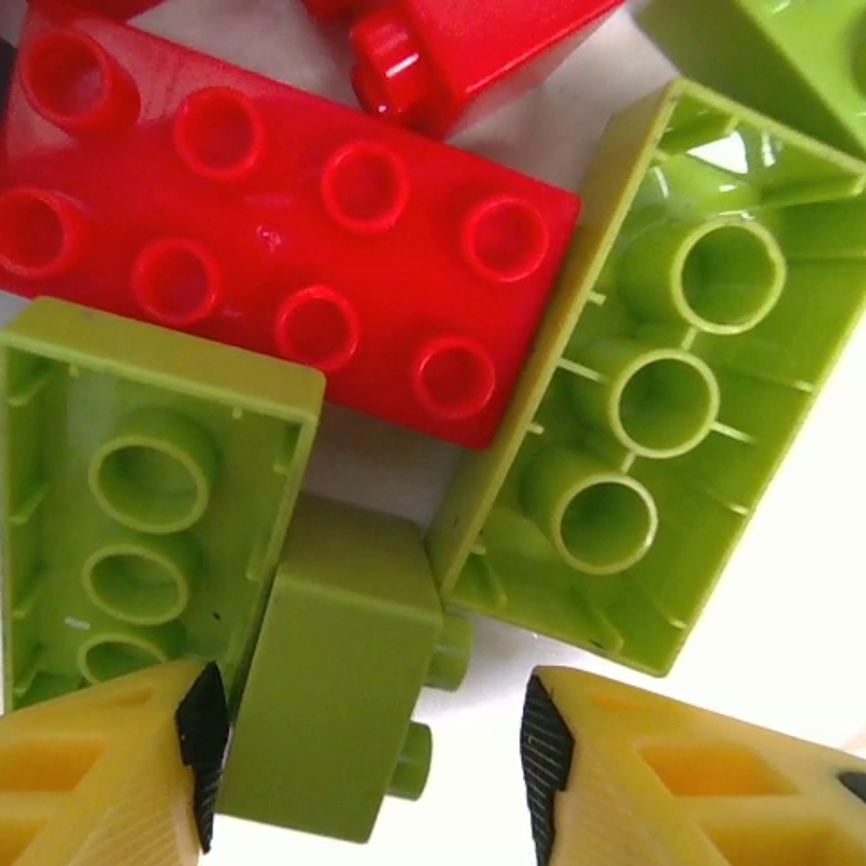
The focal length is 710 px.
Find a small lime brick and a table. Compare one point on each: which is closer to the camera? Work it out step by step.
Small lime brick: pixel (341, 697), depth: about 8.0 cm
Table: pixel (848, 686), depth: about 11.6 cm
Comparison: 8.0 < 11.6
Answer: small lime brick
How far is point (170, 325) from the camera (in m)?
0.079
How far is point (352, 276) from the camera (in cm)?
7.9
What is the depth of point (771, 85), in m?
0.081
